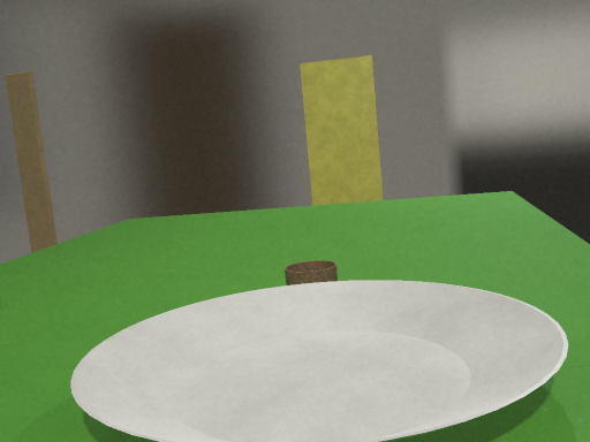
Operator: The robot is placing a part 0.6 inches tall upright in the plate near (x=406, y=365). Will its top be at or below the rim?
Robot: yes
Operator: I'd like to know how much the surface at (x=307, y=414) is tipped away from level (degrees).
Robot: 0 degrees
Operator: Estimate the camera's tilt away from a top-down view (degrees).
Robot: 82 degrees
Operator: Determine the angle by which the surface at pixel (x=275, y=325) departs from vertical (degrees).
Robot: 65 degrees
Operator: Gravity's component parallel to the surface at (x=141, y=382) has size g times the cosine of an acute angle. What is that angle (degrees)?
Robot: 64 degrees
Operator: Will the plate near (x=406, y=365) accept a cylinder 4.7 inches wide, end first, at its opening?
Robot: yes
